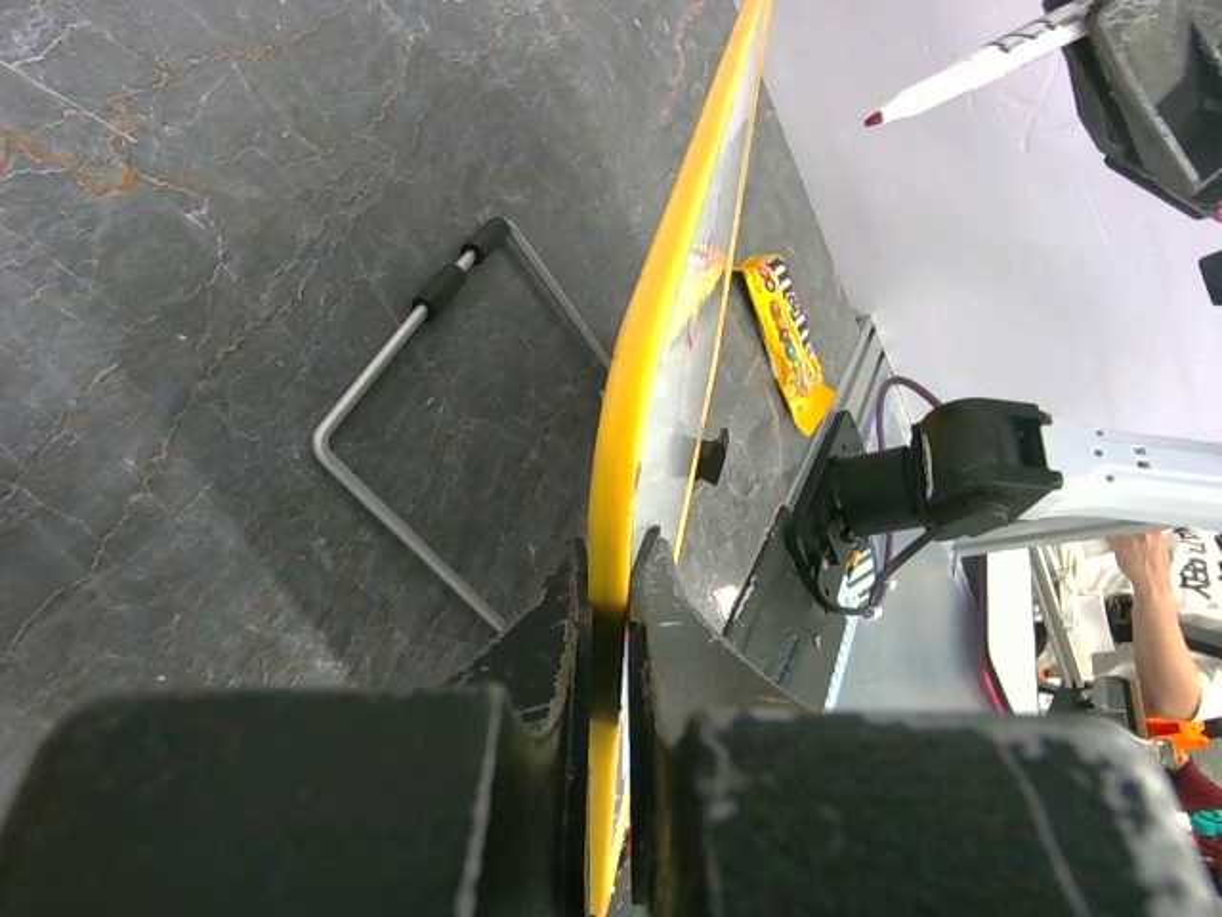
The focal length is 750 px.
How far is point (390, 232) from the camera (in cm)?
28.0
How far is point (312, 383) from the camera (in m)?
0.239
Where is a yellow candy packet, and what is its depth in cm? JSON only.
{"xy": [770, 287], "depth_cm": 54.0}
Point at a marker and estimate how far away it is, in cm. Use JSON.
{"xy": [1062, 27], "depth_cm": 21.5}
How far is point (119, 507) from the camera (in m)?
0.187
